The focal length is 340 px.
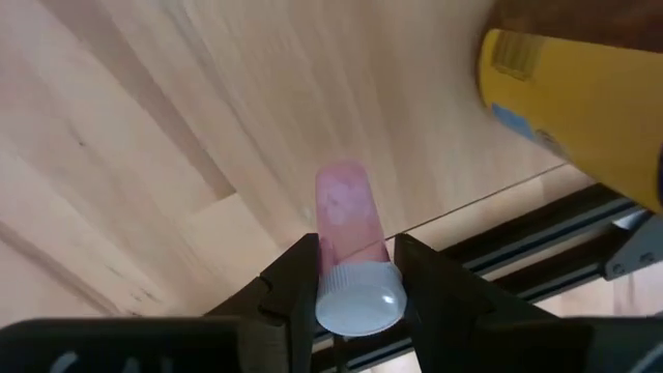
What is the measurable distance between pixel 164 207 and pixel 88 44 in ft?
0.323

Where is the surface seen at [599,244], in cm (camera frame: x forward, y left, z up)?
(25.4, -20.8, -4.1)

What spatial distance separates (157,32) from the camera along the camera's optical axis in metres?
0.166

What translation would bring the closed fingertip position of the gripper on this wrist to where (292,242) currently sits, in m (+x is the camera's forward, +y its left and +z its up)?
(0.130, 0.035, -0.019)

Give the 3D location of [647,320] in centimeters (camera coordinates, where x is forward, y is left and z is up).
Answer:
(3.5, -3.4, -1.4)

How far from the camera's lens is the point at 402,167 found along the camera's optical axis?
6.62 inches

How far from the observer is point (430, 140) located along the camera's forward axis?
16.2cm

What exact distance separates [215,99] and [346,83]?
80mm

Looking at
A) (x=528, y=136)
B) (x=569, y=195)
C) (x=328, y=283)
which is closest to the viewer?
(x=328, y=283)

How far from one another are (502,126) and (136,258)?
24.1cm

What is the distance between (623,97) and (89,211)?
0.851 ft

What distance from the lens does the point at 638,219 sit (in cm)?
23.2

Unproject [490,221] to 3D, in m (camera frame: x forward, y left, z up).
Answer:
(0.243, -0.118, -0.023)

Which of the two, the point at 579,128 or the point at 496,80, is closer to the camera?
the point at 579,128

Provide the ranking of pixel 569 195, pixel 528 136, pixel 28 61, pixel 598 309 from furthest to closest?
pixel 598 309 > pixel 569 195 > pixel 28 61 > pixel 528 136

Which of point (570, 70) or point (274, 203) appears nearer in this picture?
point (570, 70)

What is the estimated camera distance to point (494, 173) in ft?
0.575

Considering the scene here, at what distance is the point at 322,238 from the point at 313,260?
19mm

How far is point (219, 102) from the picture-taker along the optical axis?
0.609ft

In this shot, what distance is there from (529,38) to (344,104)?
0.073 metres

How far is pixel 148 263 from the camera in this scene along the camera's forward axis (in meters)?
0.234

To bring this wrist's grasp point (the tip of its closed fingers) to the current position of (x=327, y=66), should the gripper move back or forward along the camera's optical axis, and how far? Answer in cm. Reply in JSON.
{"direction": "forward", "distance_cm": 3.2}

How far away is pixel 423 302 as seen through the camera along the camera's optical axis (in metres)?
0.082

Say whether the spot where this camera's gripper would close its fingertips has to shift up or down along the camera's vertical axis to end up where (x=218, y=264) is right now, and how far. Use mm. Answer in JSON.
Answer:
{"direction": "down", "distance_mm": 35}

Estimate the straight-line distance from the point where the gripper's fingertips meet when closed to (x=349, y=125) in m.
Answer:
0.066

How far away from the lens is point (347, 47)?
138mm
